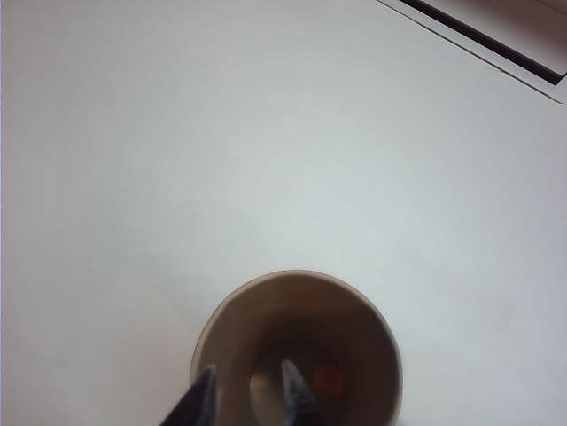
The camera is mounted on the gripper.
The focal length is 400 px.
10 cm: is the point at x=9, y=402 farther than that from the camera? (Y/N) Y
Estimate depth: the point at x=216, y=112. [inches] 13.2 in
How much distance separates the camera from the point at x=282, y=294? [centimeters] 18.3 cm
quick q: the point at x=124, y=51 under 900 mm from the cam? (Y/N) Y
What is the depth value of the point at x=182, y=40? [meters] 0.377 m
